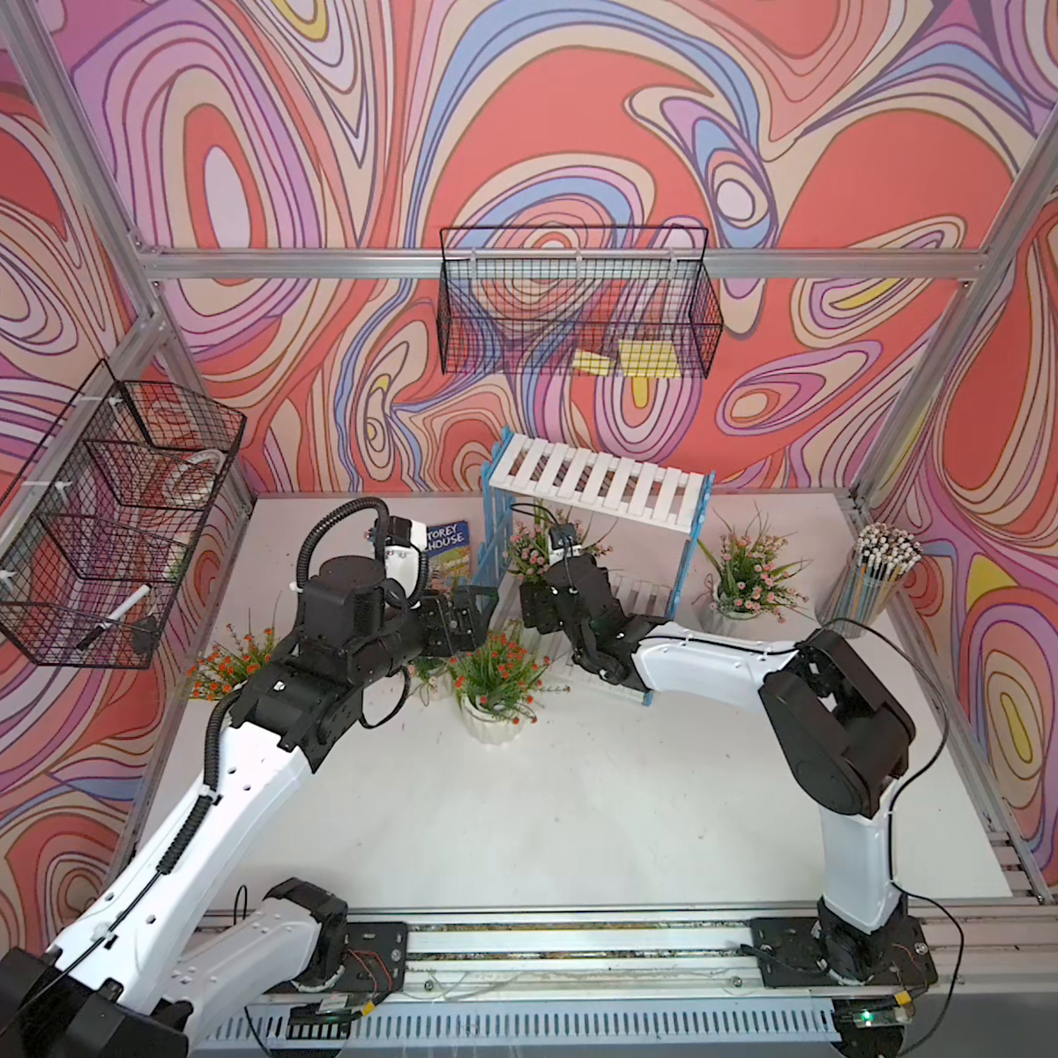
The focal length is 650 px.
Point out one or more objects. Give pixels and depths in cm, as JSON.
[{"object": "pencil holder cup with pencils", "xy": [876, 558], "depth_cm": 90.3}]
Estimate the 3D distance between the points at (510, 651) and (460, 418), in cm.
49.1
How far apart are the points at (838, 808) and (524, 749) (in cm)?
47.2
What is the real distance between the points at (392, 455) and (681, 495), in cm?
58.2
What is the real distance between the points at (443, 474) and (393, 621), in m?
0.650
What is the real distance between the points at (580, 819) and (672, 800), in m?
0.126
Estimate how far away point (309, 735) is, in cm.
49.3
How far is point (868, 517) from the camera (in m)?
1.270
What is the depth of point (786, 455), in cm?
122.1
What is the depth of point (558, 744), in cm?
91.7
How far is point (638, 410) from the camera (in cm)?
114.1
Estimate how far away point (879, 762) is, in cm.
50.9
